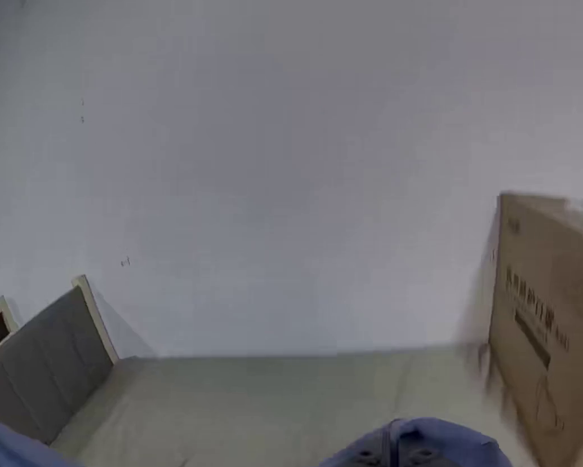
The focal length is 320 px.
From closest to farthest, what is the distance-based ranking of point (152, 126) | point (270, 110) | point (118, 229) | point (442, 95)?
point (442, 95), point (270, 110), point (152, 126), point (118, 229)

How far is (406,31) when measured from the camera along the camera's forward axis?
73.3 cm

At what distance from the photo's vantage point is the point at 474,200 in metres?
0.80

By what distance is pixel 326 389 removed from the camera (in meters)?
0.83

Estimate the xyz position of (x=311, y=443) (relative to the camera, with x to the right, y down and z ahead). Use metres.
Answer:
(0.022, 0.489, 0.648)

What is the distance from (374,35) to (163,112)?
0.65 metres

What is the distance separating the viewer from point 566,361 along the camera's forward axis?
38.8 centimetres

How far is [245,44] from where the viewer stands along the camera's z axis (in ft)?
2.78

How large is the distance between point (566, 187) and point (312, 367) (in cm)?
97.5

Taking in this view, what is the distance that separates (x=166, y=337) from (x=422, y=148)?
1103 millimetres

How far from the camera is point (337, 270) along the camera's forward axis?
94.2 cm

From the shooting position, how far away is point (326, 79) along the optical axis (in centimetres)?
82.1

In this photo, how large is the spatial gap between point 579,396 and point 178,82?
1.26 meters

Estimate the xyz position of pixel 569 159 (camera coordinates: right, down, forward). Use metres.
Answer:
(0.768, -0.270, 0.676)

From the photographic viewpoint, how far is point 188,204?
3.305 ft

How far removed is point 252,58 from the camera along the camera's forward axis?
2.800 feet

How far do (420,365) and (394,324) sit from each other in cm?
15.7

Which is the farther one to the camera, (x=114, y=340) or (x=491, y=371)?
(x=114, y=340)

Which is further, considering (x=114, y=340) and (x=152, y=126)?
(x=114, y=340)

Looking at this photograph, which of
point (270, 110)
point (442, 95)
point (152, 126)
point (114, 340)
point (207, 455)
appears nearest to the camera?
point (207, 455)

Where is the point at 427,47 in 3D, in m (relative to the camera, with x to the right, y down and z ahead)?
(0.313, -0.519, 0.729)

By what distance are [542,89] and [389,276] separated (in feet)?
2.38

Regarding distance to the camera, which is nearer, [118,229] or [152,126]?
[152,126]
